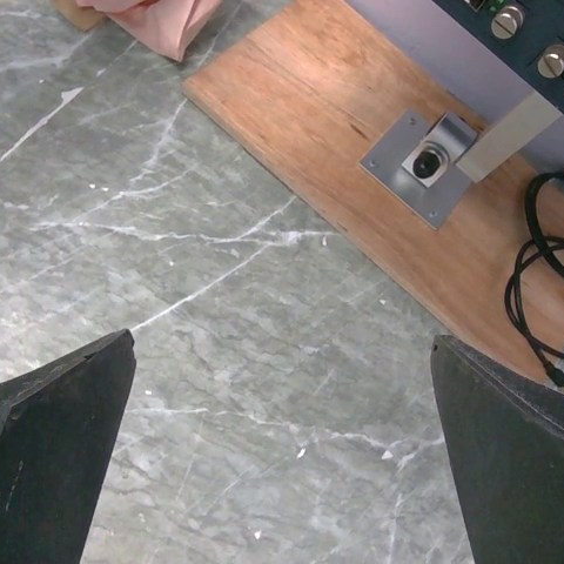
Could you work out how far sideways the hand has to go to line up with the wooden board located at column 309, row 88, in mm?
right 14 mm
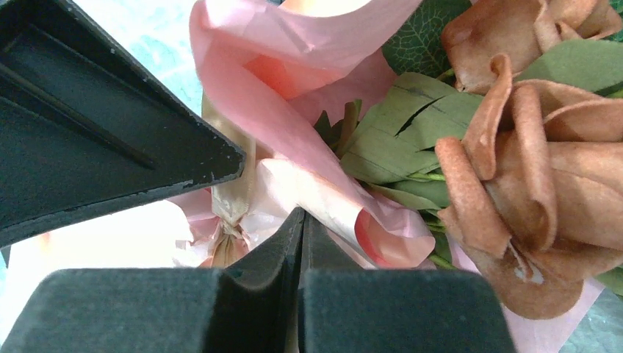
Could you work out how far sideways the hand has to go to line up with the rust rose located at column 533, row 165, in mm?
right 61 mm
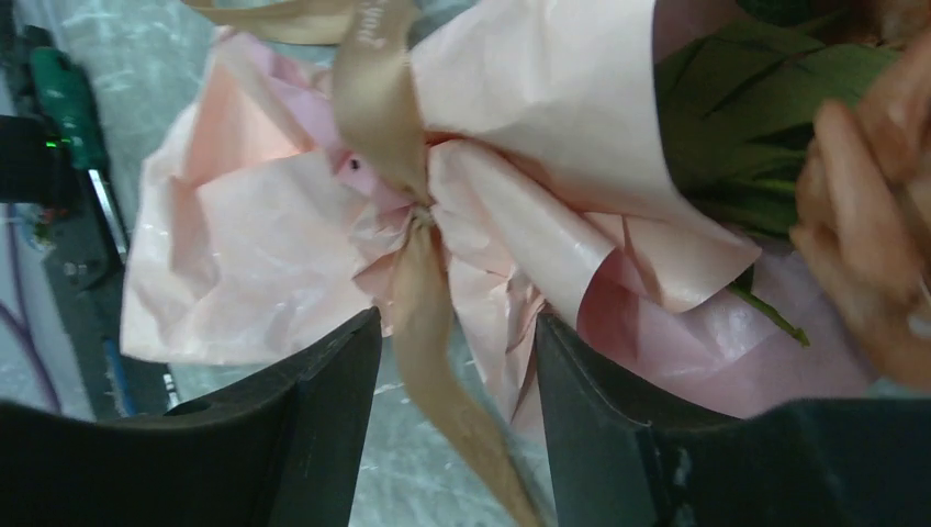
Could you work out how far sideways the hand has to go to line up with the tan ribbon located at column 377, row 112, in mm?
left 22 mm
